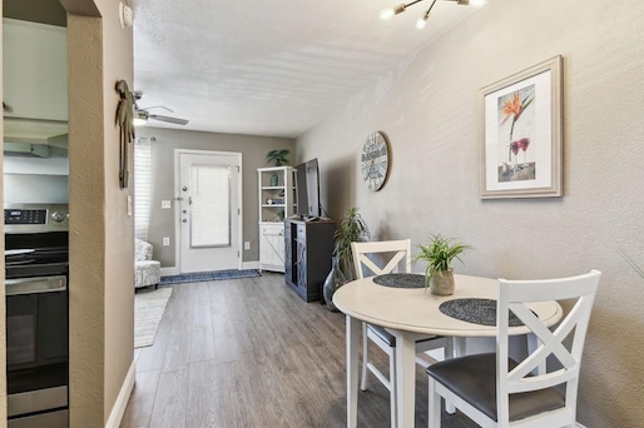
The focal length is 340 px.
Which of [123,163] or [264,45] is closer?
[123,163]

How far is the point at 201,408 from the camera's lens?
6.77 ft

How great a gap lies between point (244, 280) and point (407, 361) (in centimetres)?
420

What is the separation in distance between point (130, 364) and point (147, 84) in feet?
8.66

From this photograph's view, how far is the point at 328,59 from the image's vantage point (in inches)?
115

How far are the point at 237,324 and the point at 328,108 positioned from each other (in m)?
2.76

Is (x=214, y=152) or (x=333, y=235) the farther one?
(x=214, y=152)

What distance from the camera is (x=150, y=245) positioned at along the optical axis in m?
5.27

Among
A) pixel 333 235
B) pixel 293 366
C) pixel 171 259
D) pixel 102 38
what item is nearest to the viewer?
pixel 102 38

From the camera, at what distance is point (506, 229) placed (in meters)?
1.89

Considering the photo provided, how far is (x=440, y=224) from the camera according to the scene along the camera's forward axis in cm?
244

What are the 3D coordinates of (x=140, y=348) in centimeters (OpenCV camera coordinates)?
(-143, 108, 293)

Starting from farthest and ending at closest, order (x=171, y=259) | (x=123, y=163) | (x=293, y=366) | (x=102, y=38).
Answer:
(x=171, y=259)
(x=293, y=366)
(x=123, y=163)
(x=102, y=38)

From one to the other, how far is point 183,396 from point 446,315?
1.74m

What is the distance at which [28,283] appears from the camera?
5.35 ft

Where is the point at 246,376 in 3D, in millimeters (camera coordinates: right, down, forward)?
(-500, 1101, 2413)

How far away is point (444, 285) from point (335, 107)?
3.19 m

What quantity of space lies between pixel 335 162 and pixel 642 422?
147 inches

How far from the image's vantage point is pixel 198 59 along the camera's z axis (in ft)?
9.72

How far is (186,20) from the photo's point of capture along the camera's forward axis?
235 cm

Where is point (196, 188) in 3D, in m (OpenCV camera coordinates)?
(-2.03, -0.43, 5.82)

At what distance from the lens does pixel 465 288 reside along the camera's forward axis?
5.75 ft

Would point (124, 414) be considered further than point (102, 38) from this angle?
Yes
